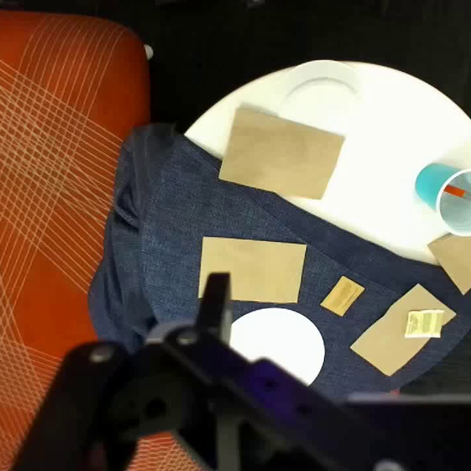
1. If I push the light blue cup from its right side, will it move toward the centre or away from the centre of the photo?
toward the centre
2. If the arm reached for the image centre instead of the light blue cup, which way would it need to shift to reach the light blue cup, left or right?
right
